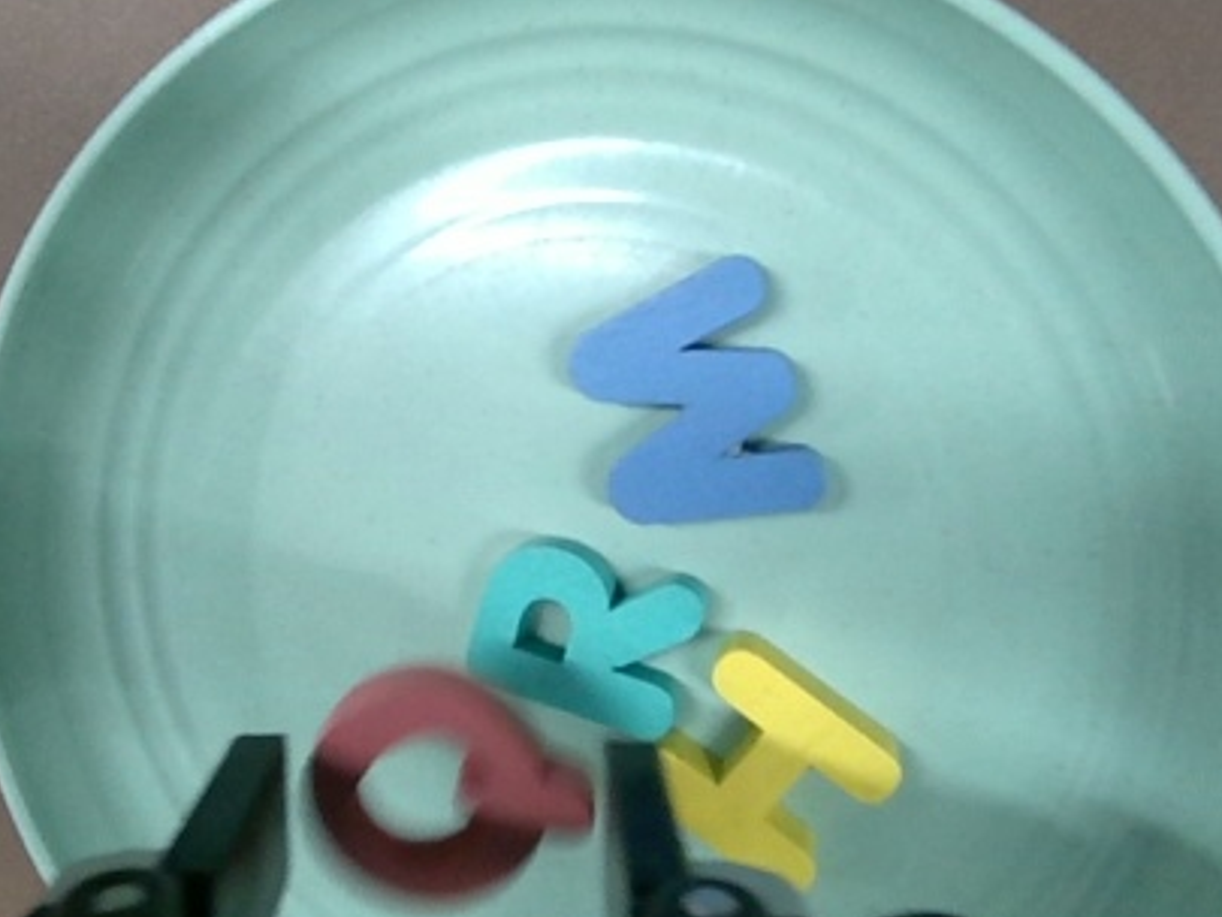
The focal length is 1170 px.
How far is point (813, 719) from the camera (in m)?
0.174
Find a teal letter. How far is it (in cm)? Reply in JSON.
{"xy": [577, 637], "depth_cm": 18.1}
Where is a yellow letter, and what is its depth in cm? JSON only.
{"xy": [786, 758], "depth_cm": 17.5}
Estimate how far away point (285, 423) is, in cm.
19.8
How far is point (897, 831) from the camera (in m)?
0.178
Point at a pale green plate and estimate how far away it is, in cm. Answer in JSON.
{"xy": [146, 263], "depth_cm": 19.0}
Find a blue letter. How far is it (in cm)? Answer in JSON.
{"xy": [698, 396], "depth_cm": 17.5}
